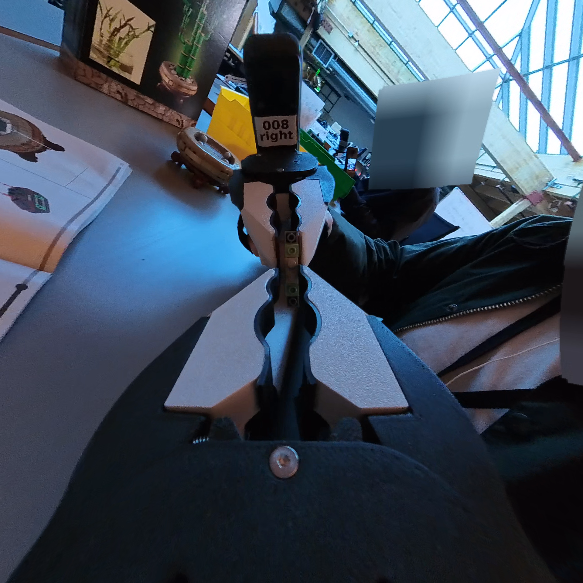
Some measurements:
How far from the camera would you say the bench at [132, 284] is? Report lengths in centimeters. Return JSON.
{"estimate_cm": 19.7}
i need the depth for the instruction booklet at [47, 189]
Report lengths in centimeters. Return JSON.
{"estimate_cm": 19.4}
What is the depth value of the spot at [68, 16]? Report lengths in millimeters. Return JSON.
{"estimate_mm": 327}
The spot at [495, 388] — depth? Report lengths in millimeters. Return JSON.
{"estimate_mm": 236}
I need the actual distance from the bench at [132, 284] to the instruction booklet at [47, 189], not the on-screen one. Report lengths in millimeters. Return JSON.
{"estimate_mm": 100}
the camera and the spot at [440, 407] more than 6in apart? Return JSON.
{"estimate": false}
